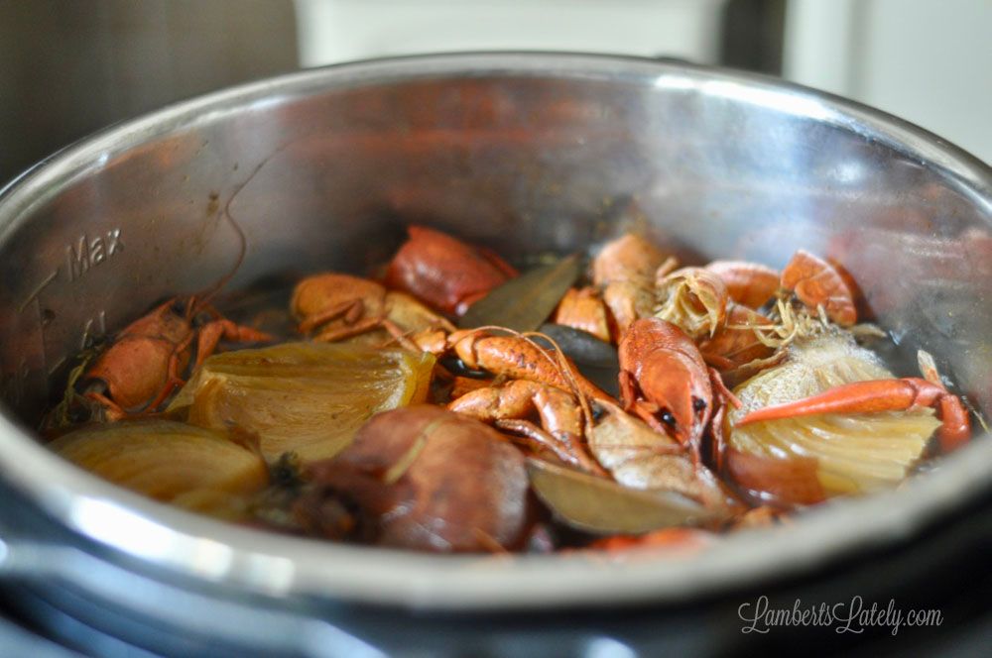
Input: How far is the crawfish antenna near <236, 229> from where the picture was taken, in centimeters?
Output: Around 43.4 cm.
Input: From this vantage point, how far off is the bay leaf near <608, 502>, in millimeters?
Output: Around 328 mm.
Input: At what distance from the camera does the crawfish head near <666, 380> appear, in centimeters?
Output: Around 37.1 cm.
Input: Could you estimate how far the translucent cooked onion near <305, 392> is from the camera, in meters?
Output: Around 0.378 m.
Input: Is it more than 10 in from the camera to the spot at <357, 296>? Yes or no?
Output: Yes.
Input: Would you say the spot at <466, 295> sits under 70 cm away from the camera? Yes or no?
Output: Yes.
